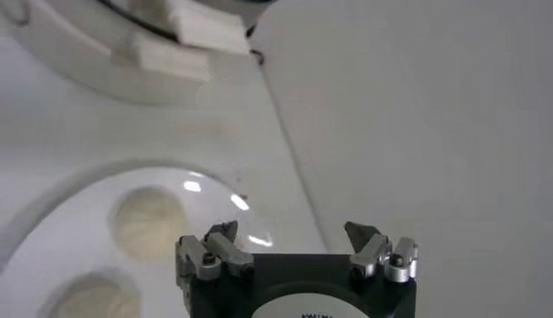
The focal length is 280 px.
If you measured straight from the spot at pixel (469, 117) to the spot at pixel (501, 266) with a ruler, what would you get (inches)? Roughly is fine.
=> 8 inches
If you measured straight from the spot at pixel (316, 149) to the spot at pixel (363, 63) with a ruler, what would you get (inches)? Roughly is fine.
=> 7 inches
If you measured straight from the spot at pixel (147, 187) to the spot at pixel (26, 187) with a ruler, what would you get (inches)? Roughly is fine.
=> 4 inches
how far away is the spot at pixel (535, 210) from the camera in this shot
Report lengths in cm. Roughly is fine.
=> 33 centimetres
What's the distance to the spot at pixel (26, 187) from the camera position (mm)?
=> 286 millimetres
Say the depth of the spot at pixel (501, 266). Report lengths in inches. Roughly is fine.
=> 14 inches
